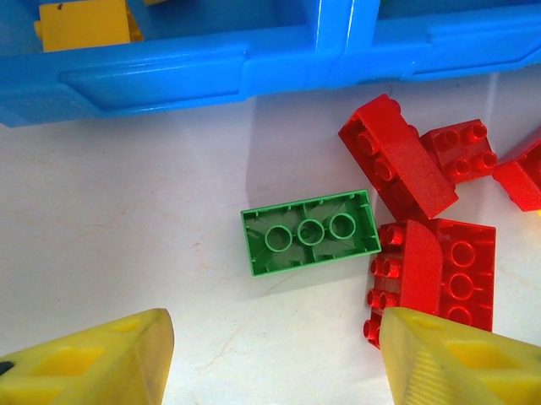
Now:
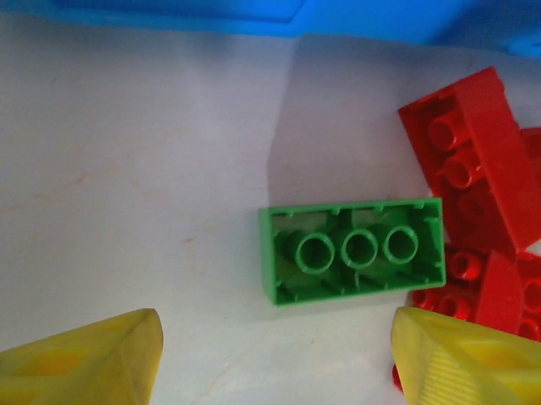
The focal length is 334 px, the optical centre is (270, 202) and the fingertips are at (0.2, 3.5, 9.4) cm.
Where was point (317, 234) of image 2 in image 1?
[279, 224]
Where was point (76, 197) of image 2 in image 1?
[121, 224]
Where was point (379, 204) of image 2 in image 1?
[320, 199]
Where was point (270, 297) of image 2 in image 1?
[251, 272]
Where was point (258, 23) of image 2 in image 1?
[217, 99]
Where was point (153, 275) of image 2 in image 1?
[174, 271]
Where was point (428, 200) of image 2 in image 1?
[358, 191]
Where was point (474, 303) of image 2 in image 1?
[402, 261]
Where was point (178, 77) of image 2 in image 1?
[180, 139]
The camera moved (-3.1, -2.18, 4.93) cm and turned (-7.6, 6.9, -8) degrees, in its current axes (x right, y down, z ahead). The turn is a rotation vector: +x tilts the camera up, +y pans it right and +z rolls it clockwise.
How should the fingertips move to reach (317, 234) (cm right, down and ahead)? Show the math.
In image 1: (279, 224)
Lens distortion: small
Without the rotation = (279, 224) rotated by (7.6, -6.9, 8) degrees = (239, 178)
Disparity in x = 239 − 317 = -78 px
Pixels from centre = 239 − 270 = -31 px
Depth = (focal length × move right − pixels from centre × move ahead) ÷ disparity = (334 × (-3.1) − (-31) × 4.93) ÷ (-78) = (-1035.4 − (-152.83)) ÷ (-78) = -882.57 ÷ (-78) = 11.3 cm
Right of the camera = (x − centre x) × depth ÷ focal length = (317 − 270) × 11.3 ÷ 334 = 1.6 cm
Down from the camera = (y − centre y) × depth ÷ focal length = (234 − 202) × 11.3 ÷ 334 = 1.1 cm
Offset = (right, down, depth) − fingertips = (1.6, 1.1, 11.3) − (0.2, 3.5, 9.4) = (1.4, -2.4, 1.9) cm
Between the fingers? no
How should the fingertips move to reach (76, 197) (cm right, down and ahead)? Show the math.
In image 1: (121, 224)
Lens distortion: small
Without the rotation = (121, 224) rotated by (7.6, -6.9, 8) degrees = (70, 154)
Disparity in y = 154 − 197 = -43 px
Pixels from centre = 154 − 202 = -48 px
Depth = (focal length × move down − pixels from centre × move ahead) ÷ disparity = (334 × (-2.18) − (-48) × 4.93) ÷ (-43) = (-728.12 − (-236.64)) ÷ (-43) = -491.48 ÷ (-43) = 11.4 cm
Right of the camera = (x − centre x) × depth ÷ focal length = (76 − 270) × 11.4 ÷ 334 = -6.6 cm
Down from the camera = (y − centre y) × depth ÷ focal length = (197 − 202) × 11.4 ÷ 334 = -0.2 cm
Offset = (right, down, depth) − fingertips = (-6.6, -0.2, 11.4) − (0.2, 3.5, 9.4) = (-6.8, -3.7, 2.0) cm
Between the fingers? no
